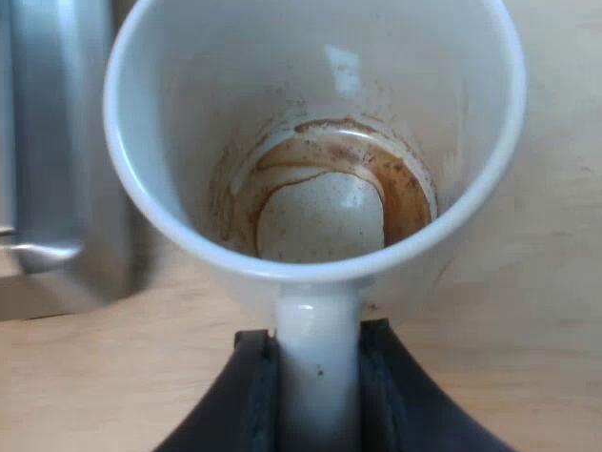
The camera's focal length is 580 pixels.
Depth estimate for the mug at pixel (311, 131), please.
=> 7.4 in
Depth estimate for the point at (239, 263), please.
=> 4.1 in
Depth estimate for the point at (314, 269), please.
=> 4.0 in
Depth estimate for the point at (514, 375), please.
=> 8.9 in
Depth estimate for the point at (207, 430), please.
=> 3.0 in
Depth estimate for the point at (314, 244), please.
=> 7.7 in
